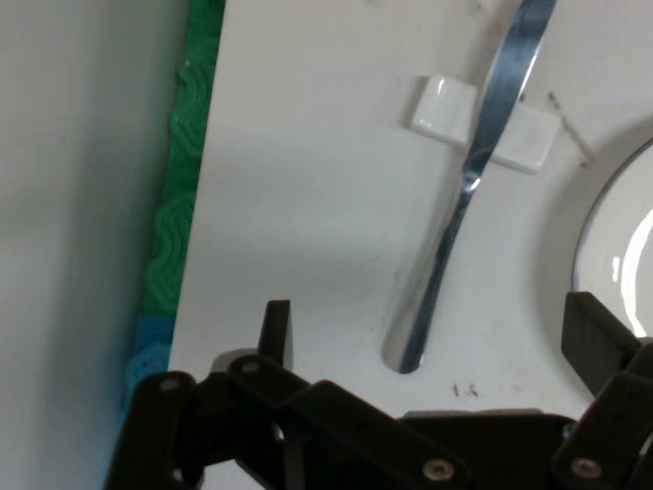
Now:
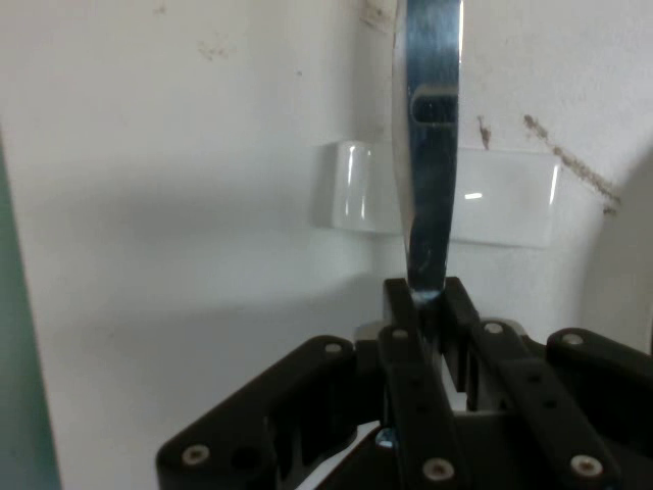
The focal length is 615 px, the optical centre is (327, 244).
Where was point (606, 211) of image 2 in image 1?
[582, 165]
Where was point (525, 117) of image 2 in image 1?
[549, 94]
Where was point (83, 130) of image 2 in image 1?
[277, 27]
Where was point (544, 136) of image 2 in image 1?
[557, 108]
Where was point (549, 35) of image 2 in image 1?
[578, 47]
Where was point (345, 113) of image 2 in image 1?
[440, 61]
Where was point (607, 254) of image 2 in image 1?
[574, 191]
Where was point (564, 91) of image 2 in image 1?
[578, 84]
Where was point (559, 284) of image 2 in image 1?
[539, 202]
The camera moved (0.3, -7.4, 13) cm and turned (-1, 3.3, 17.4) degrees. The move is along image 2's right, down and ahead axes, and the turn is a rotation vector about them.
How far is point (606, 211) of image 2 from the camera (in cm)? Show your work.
Match in image 1: (582, 165)
Lens distortion: small
With the camera's turn undone = (582, 165) rotated by (1, -3.3, -17.4) degrees = (507, 90)
Shift in y = 90 - 211 = -121 px
Pixels from centre = 90 - 244 = -154 px
Depth = (focal length * move down - pixels from centre * move ahead) / shift = (615 * (-7.4) - (-154) * 13) / (-121) = (-4551 - (-2002)) / (-121) = -2549 / (-121) = 21.1 cm
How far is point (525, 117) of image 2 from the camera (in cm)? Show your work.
Match in image 1: (549, 94)
Lens distortion: small
With the camera's turn undone = (549, 94) rotated by (1, -3.3, -17.4) degrees = (456, 32)
Shift in y = 32 - 117 = -85 px
Pixels from centre = 32 - 244 = -212 px
Depth = (focal length * move down - pixels from centre * move ahead) / shift = (615 * (-7.4) - (-212) * 13) / (-85) = (-4551 - (-2756)) / (-85) = -1795 / (-85) = 21.1 cm
